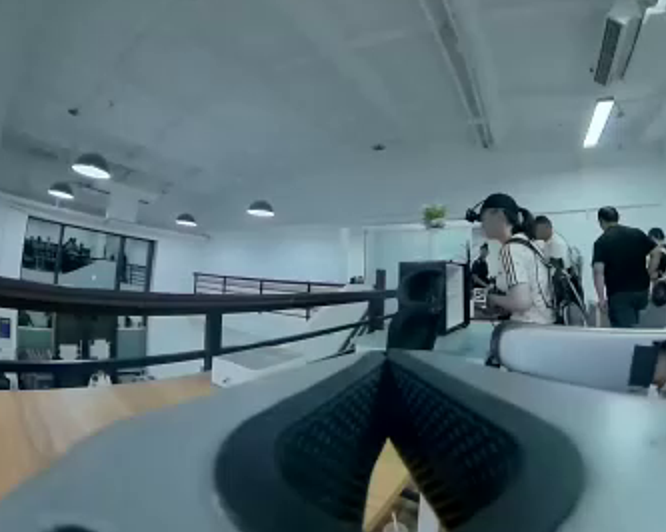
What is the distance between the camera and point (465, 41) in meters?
2.239

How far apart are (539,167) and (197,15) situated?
5.333 m

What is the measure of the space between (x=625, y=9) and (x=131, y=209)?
26.523 feet

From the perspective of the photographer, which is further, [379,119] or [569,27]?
[379,119]

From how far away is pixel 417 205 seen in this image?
525.4 cm

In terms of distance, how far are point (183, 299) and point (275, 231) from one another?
5.539 m

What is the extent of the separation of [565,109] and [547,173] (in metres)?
1.222

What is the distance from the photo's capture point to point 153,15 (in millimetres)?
2290

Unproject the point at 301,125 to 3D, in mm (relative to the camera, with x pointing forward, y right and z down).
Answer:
(4558, -570, -2257)

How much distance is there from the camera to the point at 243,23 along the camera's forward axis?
98.80 inches

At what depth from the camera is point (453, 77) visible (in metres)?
2.886

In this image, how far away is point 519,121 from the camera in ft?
12.168

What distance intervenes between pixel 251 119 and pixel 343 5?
2.565 metres

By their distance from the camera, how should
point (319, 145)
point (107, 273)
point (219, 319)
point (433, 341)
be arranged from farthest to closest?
1. point (107, 273)
2. point (319, 145)
3. point (433, 341)
4. point (219, 319)

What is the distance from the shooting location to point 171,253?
287.02 inches

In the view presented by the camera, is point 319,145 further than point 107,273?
No

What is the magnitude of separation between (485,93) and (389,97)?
4.348 ft

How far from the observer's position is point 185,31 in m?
2.580

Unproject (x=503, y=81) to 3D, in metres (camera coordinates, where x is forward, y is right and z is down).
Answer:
(2.901, 2.082, -2.260)

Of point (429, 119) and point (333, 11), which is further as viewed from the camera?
point (429, 119)

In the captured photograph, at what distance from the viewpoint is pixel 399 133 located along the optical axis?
463.0 centimetres

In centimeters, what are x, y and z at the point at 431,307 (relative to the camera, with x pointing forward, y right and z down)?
(125.3, 41.1, 18.4)

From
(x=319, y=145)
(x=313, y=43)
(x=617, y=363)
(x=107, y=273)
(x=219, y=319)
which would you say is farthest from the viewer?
(x=107, y=273)
